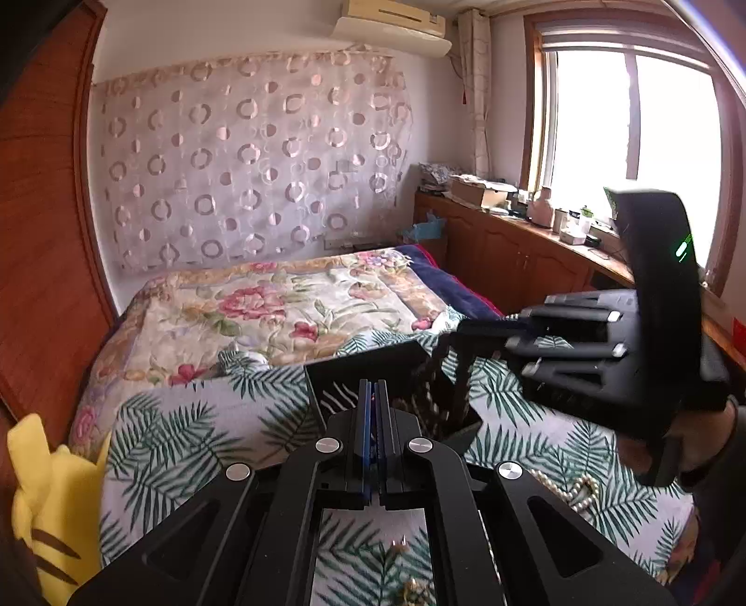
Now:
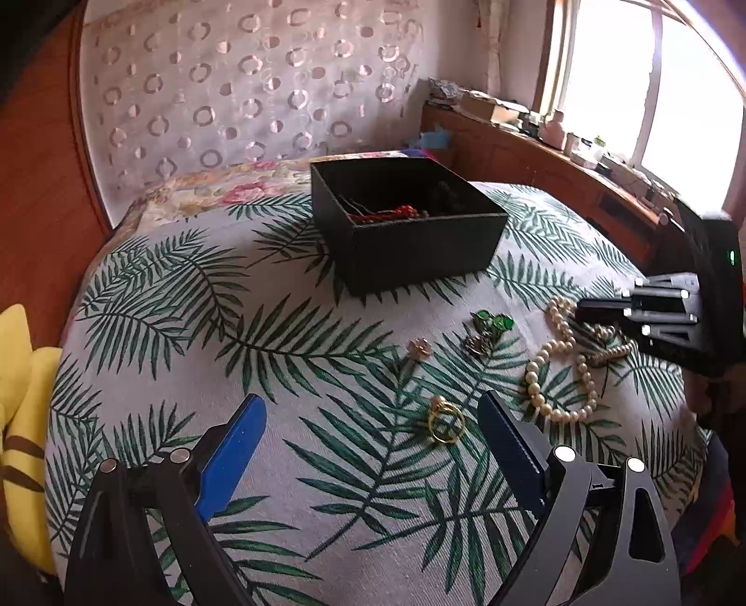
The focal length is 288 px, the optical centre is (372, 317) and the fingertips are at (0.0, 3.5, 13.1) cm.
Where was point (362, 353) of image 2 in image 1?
[356, 548]
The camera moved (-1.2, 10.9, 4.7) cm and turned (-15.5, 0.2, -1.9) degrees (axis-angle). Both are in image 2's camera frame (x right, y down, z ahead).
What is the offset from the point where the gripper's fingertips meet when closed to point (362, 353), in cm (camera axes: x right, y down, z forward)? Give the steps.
Match in image 1: (356, 548)
Lens distortion: too large to triangulate
Depth by eye ≈ 16.9 cm
Right of the camera = (x - centre x) * depth / focal length = (362 - 372) * 16.9 / 288 = -0.6 cm
Down from the camera = (y - centre y) * depth / focal length = (353 - 317) * 16.9 / 288 = 2.1 cm
From the fingertips = (right, down, depth) - fingertips = (-0.6, 2.1, 16.9) - (0.0, 3.5, 13.1) = (-0.6, -1.4, 3.8) cm
Between the fingers? no
